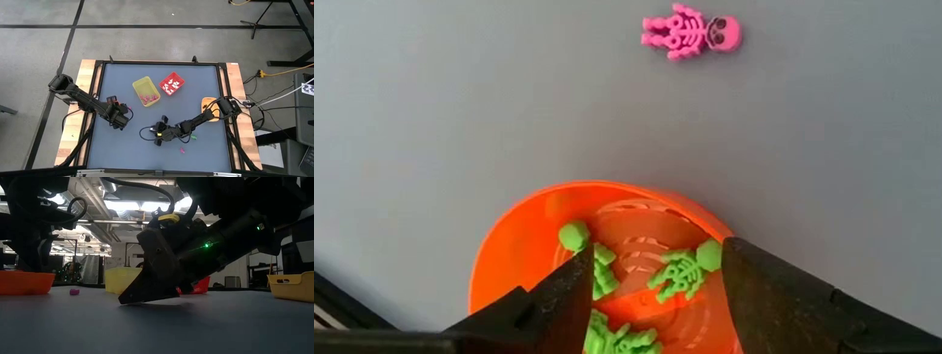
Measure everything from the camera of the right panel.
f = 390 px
**Can you tell how far the pink skeleton located at (691, 33) is from the camera?**
The depth is 140 mm.

**am i right that the spot at (675, 328) is further from camera than the spot at (891, 151)
Reply YES or NO.**
YES.

**distance camera the orange bowl located at (526, 228)**
Close to 162 mm.

**what depth is the spot at (344, 19) at**
Approximately 220 mm.

